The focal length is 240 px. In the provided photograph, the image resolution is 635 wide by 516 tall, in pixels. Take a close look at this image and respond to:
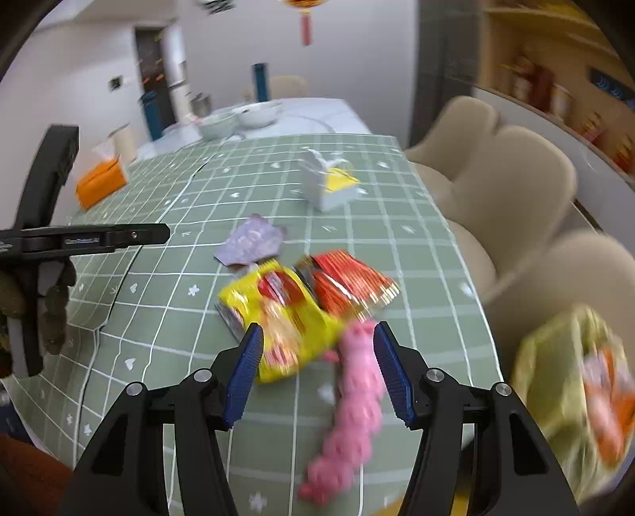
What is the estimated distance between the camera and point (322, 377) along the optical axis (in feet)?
0.60

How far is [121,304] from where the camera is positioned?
0.754ft

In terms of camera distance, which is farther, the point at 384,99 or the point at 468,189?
the point at 384,99

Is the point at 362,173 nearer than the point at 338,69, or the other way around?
the point at 362,173

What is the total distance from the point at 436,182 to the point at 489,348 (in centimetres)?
102.2

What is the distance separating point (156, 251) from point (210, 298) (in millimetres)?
135

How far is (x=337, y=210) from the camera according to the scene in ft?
1.07

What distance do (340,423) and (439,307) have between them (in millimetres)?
146

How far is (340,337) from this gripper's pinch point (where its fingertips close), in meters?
0.06

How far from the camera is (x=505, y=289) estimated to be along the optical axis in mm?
286

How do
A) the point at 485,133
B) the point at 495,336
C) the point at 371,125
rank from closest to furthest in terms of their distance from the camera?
the point at 495,336, the point at 485,133, the point at 371,125

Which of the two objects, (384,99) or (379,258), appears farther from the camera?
(384,99)

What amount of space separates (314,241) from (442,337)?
175 mm

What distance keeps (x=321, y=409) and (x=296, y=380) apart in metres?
0.03

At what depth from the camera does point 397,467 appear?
12.8cm

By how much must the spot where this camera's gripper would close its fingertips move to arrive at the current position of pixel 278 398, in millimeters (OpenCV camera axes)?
(-32, 66, 42)

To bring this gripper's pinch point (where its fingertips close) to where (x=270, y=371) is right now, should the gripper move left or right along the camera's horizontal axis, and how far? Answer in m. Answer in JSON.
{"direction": "left", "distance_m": 0.034}

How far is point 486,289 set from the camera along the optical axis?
0.62 m

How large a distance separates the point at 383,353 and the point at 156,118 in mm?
1137

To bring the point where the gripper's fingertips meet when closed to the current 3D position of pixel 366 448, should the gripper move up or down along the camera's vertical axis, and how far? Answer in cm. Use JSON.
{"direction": "down", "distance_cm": 8.2}

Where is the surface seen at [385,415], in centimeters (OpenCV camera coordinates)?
(5.1, 11.3, 15.8)

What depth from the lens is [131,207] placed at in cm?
38.1

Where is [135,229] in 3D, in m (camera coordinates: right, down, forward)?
(-0.149, -0.030, 0.158)

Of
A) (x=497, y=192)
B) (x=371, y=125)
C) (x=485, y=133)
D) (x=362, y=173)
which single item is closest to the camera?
(x=362, y=173)

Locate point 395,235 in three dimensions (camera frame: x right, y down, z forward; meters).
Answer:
(0.095, -0.038, 0.287)

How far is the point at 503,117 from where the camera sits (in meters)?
0.66

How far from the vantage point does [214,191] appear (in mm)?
380
